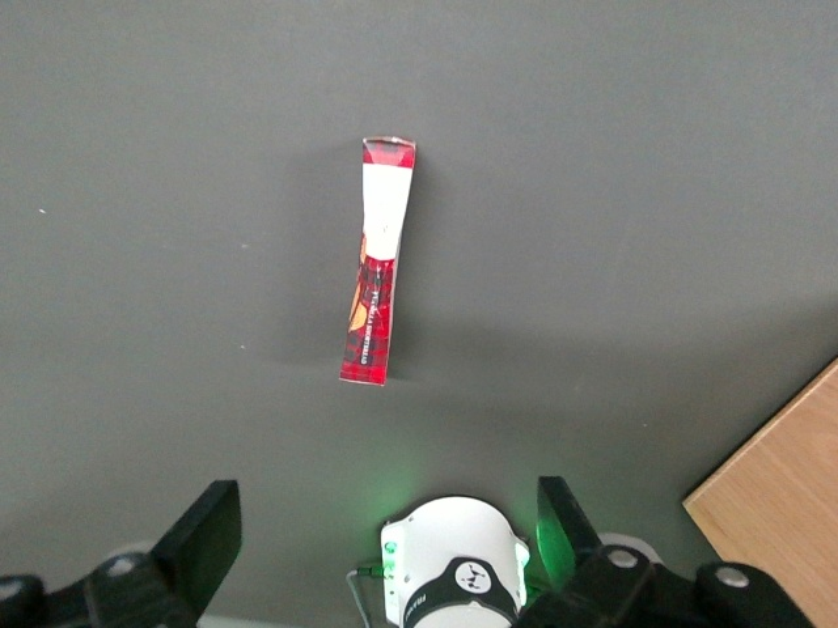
<question>What is the full left/right, up/down, forward/back move of the jaws toward the cookie box at (376, 262)?</question>
<answer>0.024 meters to the left, 0.057 meters up, 0.262 meters forward</answer>
